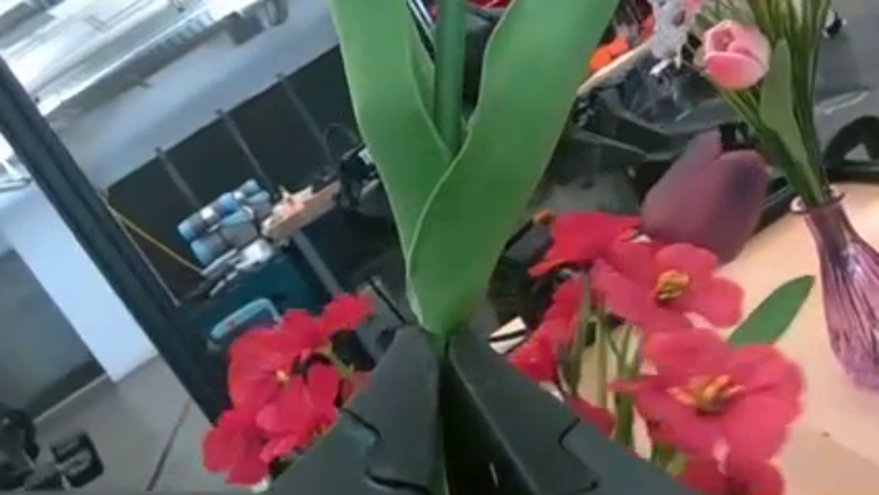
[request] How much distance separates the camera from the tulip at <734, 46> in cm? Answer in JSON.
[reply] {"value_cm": 37.0}
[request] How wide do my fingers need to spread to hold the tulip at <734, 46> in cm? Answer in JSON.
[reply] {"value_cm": 3.7}
